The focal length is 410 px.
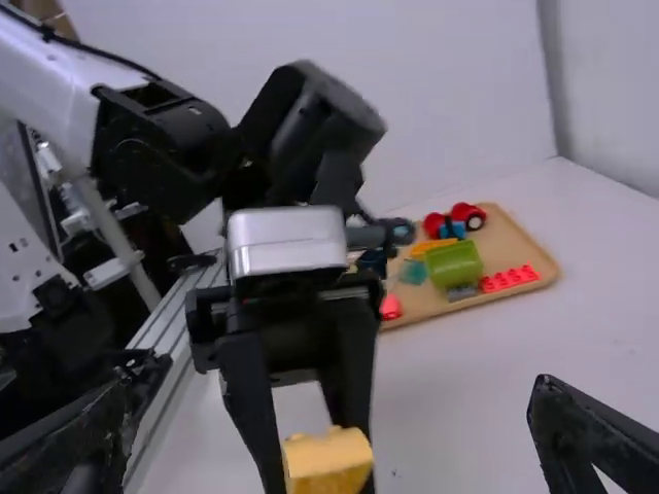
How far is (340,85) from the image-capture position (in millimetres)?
243

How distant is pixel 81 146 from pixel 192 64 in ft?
1.789

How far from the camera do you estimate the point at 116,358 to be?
1.641 feet

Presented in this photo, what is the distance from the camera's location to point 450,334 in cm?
44.8

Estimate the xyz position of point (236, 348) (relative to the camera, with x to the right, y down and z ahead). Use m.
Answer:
(-0.041, 0.042, 0.174)

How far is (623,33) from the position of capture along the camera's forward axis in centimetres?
54.8

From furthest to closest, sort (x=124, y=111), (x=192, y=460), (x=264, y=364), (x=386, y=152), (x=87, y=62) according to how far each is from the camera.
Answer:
(x=386, y=152) → (x=192, y=460) → (x=87, y=62) → (x=124, y=111) → (x=264, y=364)

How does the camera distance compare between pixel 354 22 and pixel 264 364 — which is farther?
pixel 354 22

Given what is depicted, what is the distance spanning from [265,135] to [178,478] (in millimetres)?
358

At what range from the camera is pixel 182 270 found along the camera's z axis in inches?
32.46

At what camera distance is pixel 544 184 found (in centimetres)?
69.7

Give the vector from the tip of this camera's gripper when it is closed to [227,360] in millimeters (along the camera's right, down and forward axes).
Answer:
(-45, 12, 77)

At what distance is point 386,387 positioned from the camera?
0.413 m

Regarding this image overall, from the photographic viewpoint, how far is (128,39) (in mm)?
691

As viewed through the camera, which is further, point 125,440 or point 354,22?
point 354,22

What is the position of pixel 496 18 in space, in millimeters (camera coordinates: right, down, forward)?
(286, -404, 690)

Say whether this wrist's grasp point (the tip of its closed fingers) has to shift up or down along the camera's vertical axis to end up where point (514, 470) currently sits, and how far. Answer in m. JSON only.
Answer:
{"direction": "down", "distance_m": 0.126}

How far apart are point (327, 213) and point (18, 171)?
0.909 meters

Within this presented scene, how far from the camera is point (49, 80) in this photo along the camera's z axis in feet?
0.770

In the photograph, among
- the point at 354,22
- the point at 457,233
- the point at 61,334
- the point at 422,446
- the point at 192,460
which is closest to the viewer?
the point at 422,446

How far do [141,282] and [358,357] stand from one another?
1152 mm

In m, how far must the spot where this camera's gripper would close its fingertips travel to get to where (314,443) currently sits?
0.071

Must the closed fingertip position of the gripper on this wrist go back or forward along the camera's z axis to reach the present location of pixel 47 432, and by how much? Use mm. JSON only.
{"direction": "back", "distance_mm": 27}

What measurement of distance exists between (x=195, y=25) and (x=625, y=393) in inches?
30.58

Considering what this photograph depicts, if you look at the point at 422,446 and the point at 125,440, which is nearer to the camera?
the point at 125,440

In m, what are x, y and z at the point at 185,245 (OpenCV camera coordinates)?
(-0.317, -0.014, 0.881)

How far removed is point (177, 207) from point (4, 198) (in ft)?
0.742
